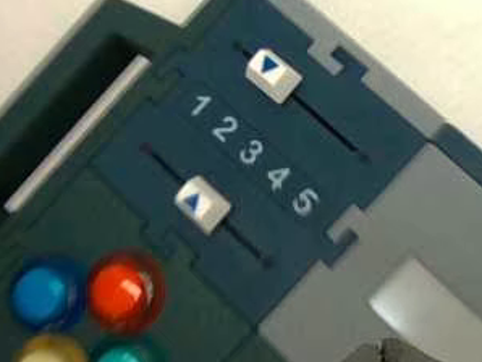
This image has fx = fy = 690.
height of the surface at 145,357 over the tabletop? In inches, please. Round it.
4
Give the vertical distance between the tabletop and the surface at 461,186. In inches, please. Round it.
3
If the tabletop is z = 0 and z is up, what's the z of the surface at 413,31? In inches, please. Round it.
0
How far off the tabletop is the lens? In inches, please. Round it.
14
